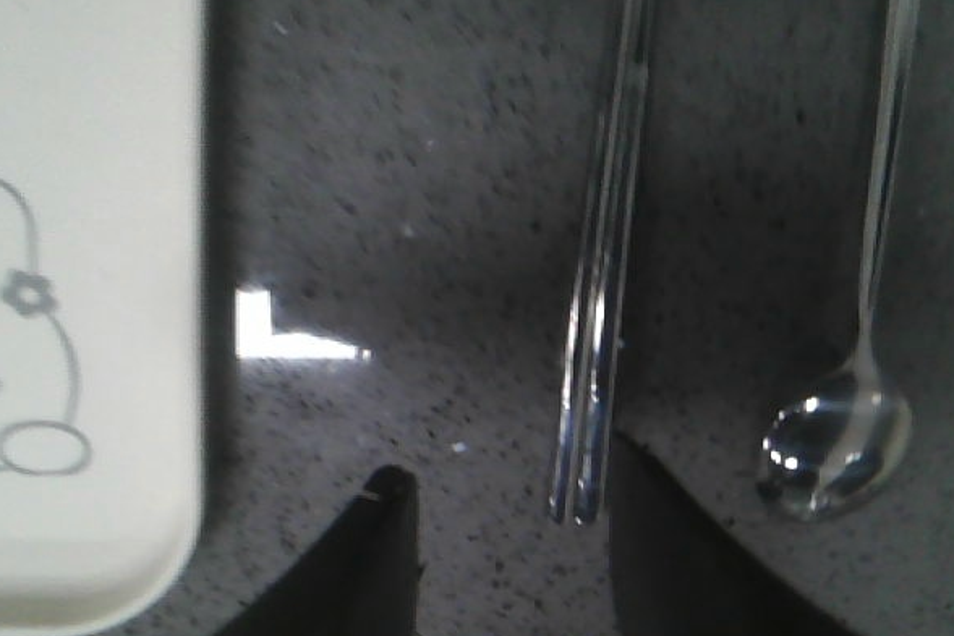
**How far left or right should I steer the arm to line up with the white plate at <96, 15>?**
Around 3.6 inches left.

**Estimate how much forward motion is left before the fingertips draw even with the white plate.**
Something like 3.3 inches.

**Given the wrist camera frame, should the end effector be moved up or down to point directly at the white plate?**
Needs to go up.

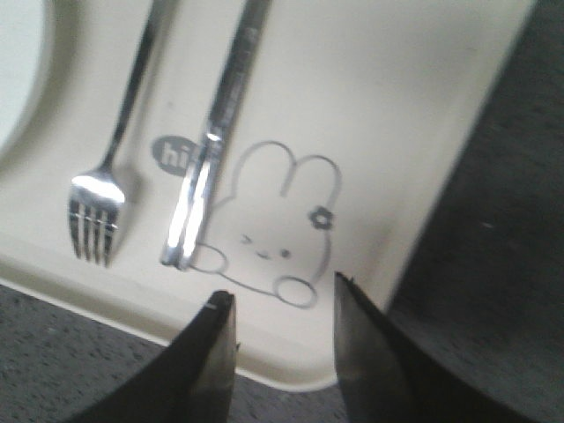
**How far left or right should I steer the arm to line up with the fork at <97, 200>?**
Around 3.3 inches left.

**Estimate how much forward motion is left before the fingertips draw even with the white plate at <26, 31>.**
Something like 4.5 inches.

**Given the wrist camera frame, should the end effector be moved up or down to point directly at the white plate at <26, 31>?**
Needs to go up.

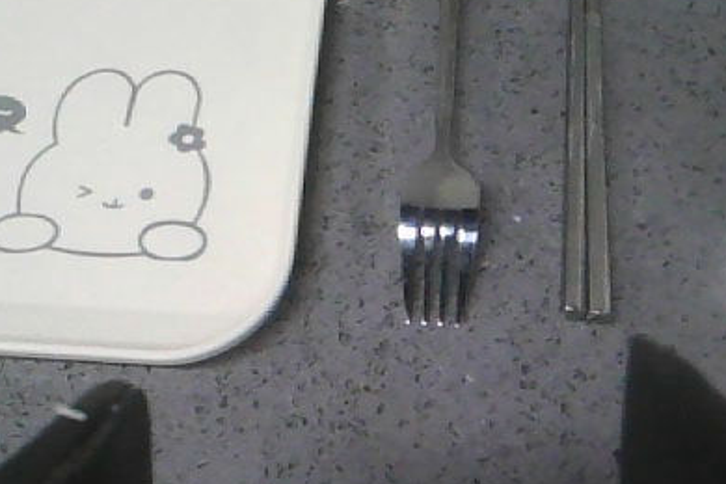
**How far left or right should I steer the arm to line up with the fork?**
Around 0.6 inches right.

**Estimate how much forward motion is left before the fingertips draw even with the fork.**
Something like 6.6 inches.

